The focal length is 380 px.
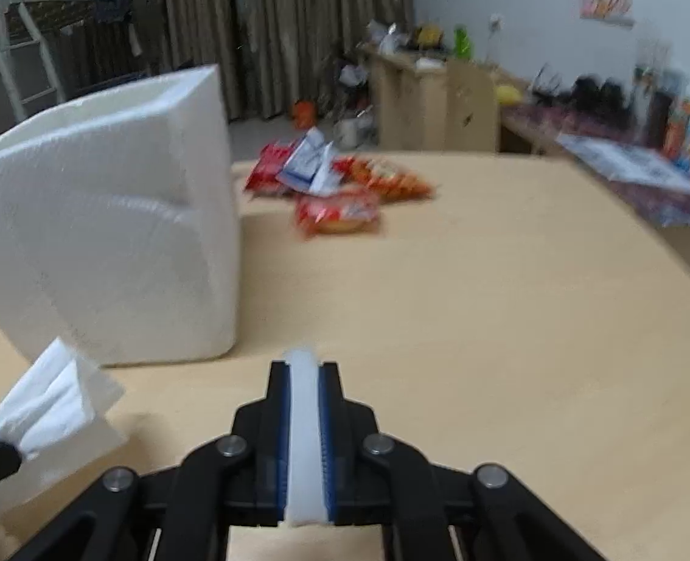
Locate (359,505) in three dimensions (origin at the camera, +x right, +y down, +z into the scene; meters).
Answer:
(0.005, 0.051, 0.073)

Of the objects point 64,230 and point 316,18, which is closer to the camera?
point 64,230

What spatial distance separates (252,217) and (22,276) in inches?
9.56

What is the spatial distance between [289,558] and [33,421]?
0.134 m

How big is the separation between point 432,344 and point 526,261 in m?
0.145

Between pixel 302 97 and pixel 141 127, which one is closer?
pixel 141 127

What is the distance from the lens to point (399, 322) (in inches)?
10.20

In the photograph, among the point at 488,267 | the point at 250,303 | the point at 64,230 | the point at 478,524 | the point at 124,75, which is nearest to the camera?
the point at 478,524

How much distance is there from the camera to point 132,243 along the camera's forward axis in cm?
16.6

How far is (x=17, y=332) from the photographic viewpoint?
0.184 meters

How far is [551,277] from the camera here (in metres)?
0.298

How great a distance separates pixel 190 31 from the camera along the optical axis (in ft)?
8.796

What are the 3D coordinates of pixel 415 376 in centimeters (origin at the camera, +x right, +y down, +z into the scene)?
(4.4, 5.9, 22.3)

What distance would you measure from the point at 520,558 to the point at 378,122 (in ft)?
8.739

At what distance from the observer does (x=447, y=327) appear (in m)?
0.255

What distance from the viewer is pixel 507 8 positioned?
4.571ft

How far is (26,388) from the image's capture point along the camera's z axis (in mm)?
121

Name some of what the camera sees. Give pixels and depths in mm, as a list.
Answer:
- white foam stick (303, 439): 98 mm
